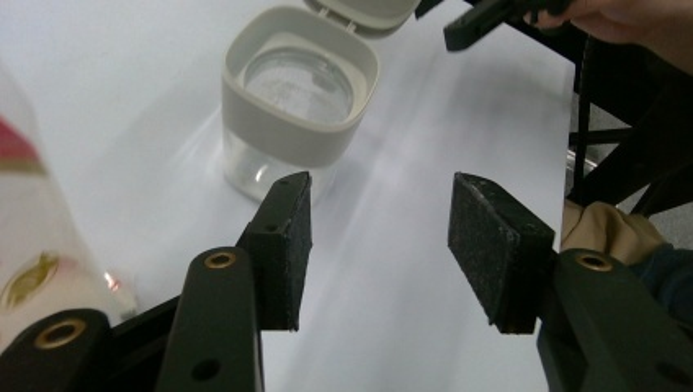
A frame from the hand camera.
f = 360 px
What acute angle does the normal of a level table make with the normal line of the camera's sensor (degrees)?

30 deg.

